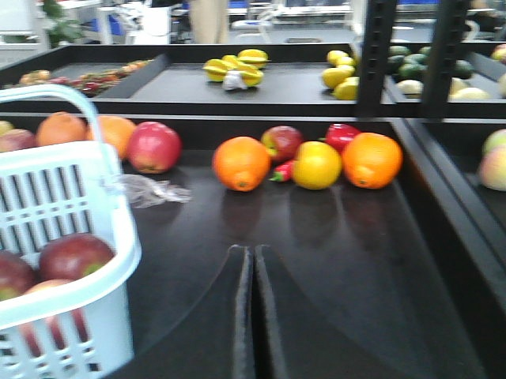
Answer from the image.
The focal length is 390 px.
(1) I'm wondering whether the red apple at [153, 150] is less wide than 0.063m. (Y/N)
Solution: N
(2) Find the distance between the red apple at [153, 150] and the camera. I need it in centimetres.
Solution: 70.3
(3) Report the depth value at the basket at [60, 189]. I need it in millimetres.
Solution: 493
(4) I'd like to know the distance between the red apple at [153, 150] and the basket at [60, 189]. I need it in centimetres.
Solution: 22.8
